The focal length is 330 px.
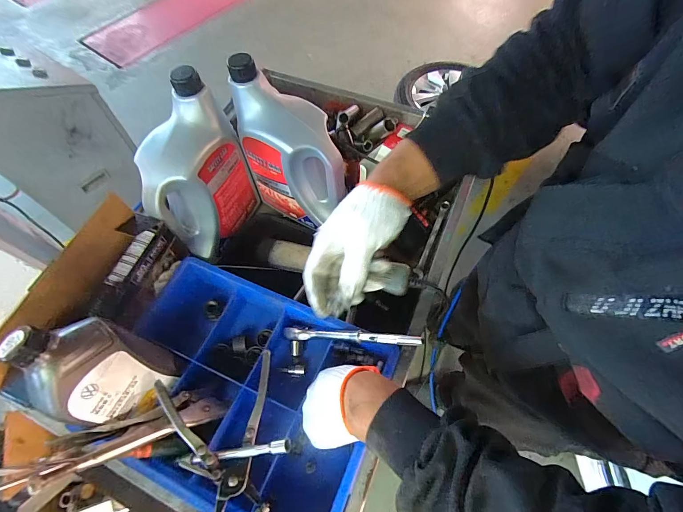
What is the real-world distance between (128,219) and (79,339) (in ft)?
0.70

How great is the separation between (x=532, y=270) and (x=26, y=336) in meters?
0.52

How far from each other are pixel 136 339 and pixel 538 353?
487 mm

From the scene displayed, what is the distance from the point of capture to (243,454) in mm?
406

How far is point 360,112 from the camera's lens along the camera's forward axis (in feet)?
2.42

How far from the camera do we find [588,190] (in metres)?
0.29

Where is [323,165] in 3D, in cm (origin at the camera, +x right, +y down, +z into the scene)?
(-3.2, -16.2, 60.2)

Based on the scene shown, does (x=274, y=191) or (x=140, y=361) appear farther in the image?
(x=274, y=191)

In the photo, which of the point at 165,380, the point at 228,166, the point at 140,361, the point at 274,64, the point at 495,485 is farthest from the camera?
the point at 274,64

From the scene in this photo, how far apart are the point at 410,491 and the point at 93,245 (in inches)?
20.67

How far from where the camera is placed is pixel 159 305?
537 millimetres

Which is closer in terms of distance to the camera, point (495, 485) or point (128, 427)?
point (495, 485)

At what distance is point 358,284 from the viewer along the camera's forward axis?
0.35 meters

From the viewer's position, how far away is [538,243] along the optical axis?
317 millimetres

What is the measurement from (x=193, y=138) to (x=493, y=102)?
0.44m

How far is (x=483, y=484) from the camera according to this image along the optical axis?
10.13 inches

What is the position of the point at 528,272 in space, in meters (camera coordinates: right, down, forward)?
(0.181, 0.016, 0.324)

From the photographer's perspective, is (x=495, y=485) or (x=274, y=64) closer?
(x=495, y=485)

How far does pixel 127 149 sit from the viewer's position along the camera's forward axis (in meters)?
1.09

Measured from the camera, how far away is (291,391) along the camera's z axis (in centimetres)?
50.2

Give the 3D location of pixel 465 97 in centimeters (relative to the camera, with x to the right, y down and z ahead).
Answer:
(13.6, -17.4, 36.7)

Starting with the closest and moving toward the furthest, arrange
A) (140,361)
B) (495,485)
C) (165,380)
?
(495,485)
(140,361)
(165,380)

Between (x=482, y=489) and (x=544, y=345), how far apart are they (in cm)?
16.2
